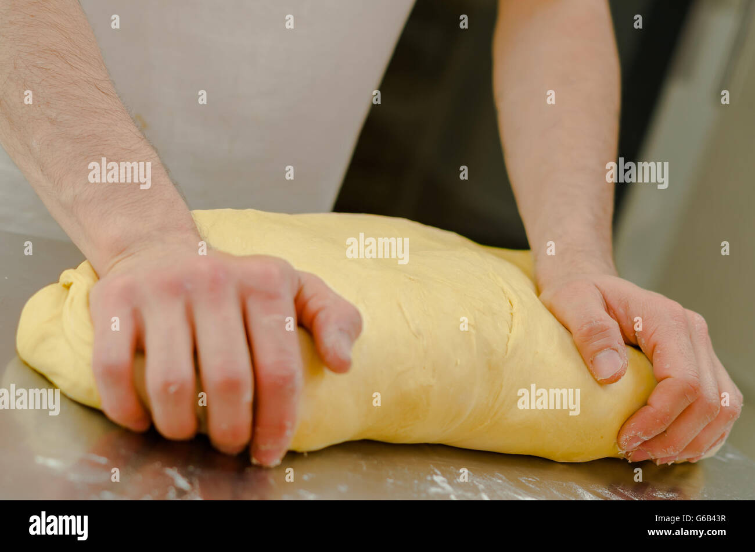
Would you say point (165, 106) is behind point (553, 455), depth-wise, from the camera's view? (Y/N)

Y

Depth check: which is nearer the camera, the bread dough seen at (392, 340) or point (128, 13)?

the bread dough seen at (392, 340)

How far from the camera would you say point (268, 336) is? Spell it out.

thirty-five centimetres

